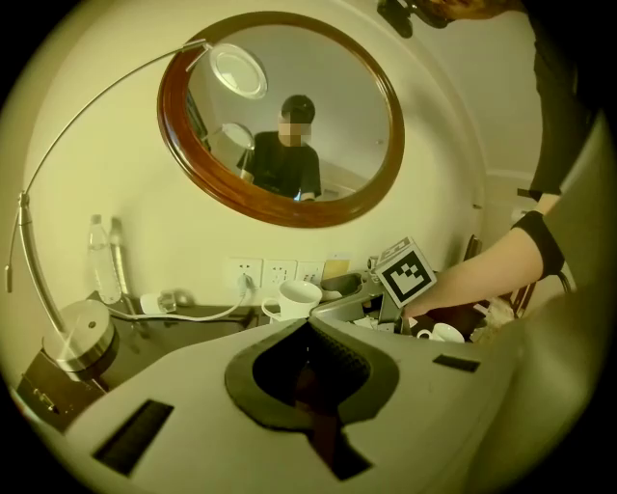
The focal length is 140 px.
Let me know whether the wall sockets seen at <280, 272> is farther from the camera than 19 centimetres. Answer in JSON.
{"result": true}
which one is more distant the spot at pixel <318, 123> or the spot at pixel <193, 153>
Answer in JSON.
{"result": "spot at pixel <318, 123>"}
For this photo, is the cup seen at <298, 296> or the spot at pixel <254, 298> closer to the camera? Answer in JSON.
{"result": "cup seen at <298, 296>"}
The spot at pixel <241, 236> further away than the spot at pixel <397, 309>? Answer in JSON.
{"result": true}
Could you estimate how far the spot at pixel <322, 142> is from the camera? (Unit: cm) Answer in JSON.
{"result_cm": 34.9}
I'd like the distance from the camera to the spot at pixel <220, 221>. (Unit: cm) Answer in JSON.
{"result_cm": 31.3}
